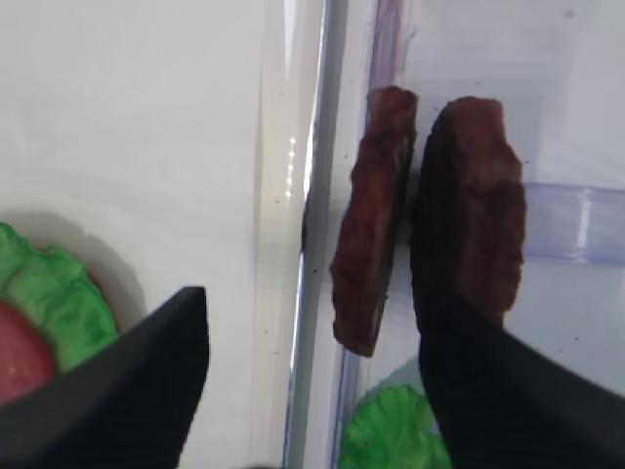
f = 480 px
The Euclidean distance from the gripper fingertips to the loose green leaf at (391,430) is 120 millimetres.
